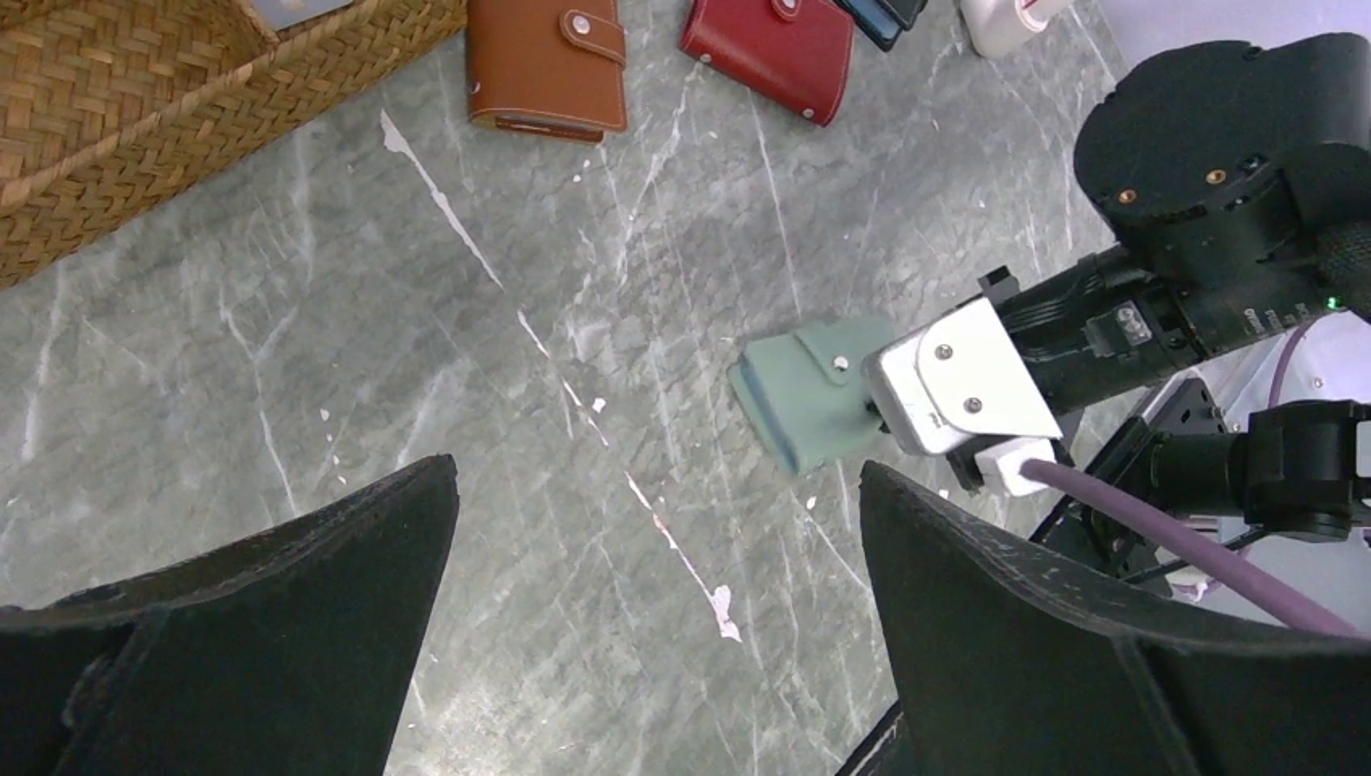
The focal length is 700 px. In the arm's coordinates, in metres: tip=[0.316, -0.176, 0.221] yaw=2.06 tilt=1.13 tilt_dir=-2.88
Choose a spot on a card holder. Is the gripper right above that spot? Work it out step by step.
Card holder: pixel (545, 44)
Going straight down, the gripper lands at: (486, 501)
Error right in the image ≈ 0.009 m
Error up in the image ≈ 0.230 m
Image right, in the arm's axes = (cos(yaw), sin(yaw)) = (cos(2.06), sin(2.06)) = (-0.470, 0.883)
Image up, in the arm's axes = (-sin(yaw), cos(yaw)) = (-0.883, -0.470)
Move = error right × image right + error up × image up = 0.009 × (-0.470, 0.883) + 0.230 × (-0.883, -0.470) = (-0.207, -0.100) m
Target = tip + move = (0.316, -0.176) + (-0.207, -0.100) = (0.109, -0.276) m
Distance to move = √((-0.207)² + (-0.100)²) = 0.230 m
Lined up (within 0.02 m)? 0.230 ≥ 0.02, so no
